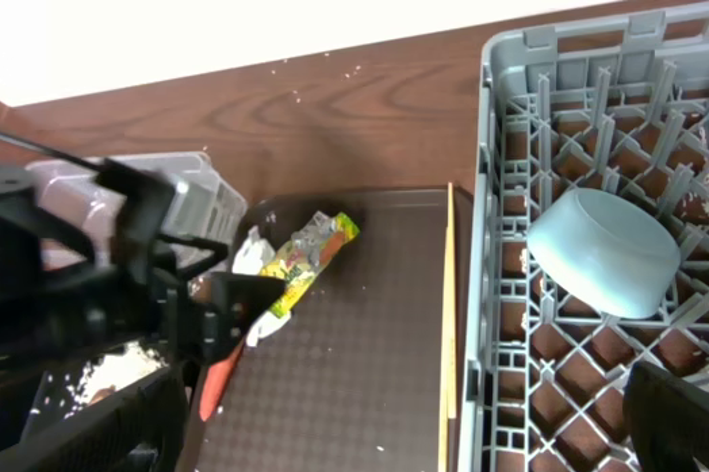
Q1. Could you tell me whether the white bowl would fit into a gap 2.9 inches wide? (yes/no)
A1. No

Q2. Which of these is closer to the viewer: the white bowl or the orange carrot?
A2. The white bowl

